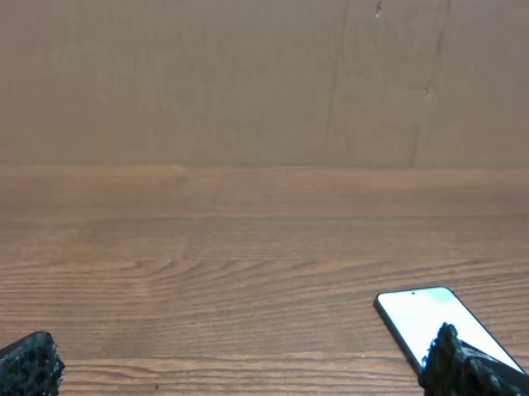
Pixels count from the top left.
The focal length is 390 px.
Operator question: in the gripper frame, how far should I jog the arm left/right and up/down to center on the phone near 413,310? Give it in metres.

right: 0.144 metres, down: 0.151 metres

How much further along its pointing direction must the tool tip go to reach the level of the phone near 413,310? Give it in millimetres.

197 millimetres

